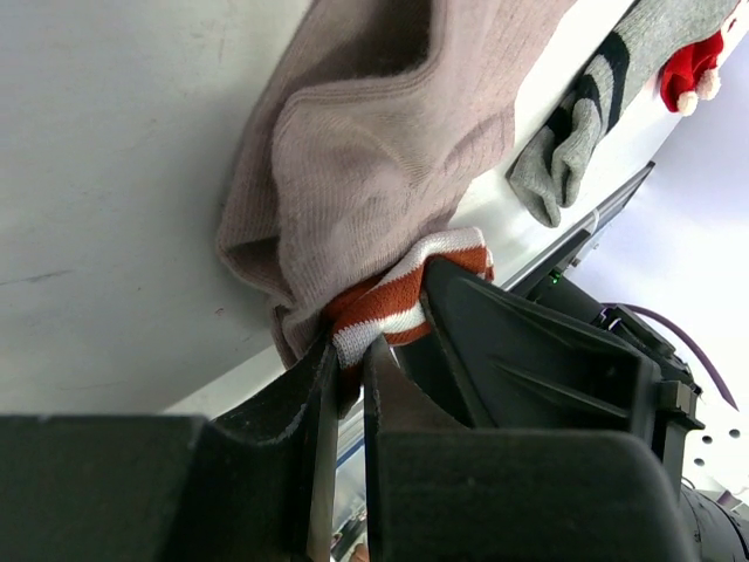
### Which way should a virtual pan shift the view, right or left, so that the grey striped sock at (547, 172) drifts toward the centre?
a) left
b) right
b

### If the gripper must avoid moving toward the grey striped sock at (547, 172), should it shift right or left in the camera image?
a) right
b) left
b

